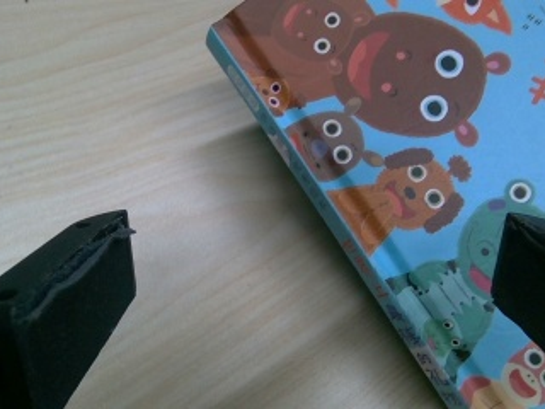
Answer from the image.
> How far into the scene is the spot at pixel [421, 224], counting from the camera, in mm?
113 mm
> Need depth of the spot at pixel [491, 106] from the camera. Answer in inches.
4.3 in
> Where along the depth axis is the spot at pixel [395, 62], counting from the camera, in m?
0.112 m
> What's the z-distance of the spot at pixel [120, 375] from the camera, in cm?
11.4 cm
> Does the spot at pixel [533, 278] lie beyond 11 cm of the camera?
no
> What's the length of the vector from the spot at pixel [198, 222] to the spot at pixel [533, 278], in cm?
11.1 cm
